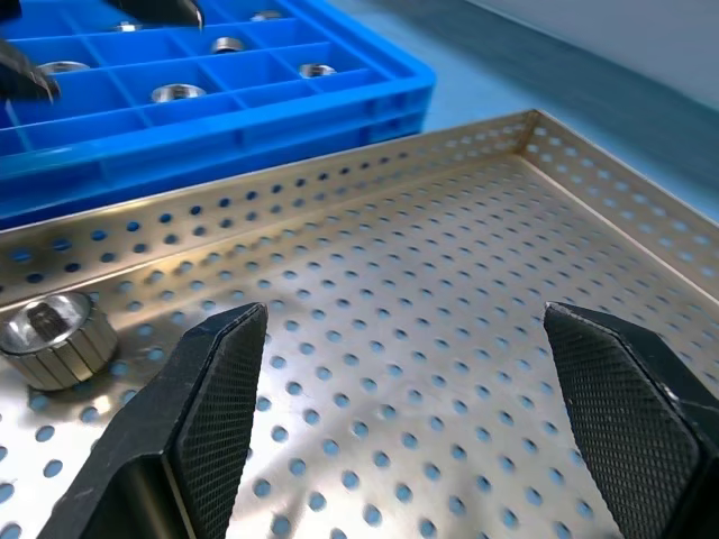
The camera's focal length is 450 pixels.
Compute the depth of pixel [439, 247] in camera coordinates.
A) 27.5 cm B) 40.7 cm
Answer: A) 27.5 cm
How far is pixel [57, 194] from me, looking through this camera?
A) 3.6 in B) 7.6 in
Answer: B) 7.6 in
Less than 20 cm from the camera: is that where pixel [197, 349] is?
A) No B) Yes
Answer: B) Yes
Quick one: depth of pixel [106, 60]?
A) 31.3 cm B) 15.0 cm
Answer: A) 31.3 cm
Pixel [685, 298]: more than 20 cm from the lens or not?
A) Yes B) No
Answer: A) Yes
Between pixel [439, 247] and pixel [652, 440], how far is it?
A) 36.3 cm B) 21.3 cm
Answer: B) 21.3 cm
